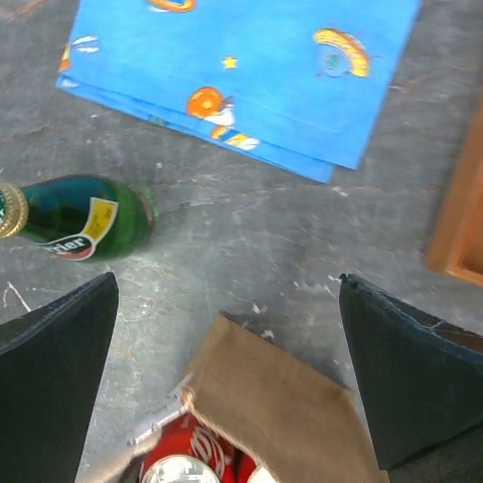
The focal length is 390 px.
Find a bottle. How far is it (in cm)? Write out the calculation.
Location: (83, 216)
Edges: (56, 178), (56, 255)
Size in the image = 255 - 178 = 77 px
True size: about 4.8 cm
Distance from the camera = focal length * true size / size in the image = 390 * 4.8 / 77 = 24.3 cm
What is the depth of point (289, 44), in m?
0.341
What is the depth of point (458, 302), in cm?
33.8
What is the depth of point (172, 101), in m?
0.351
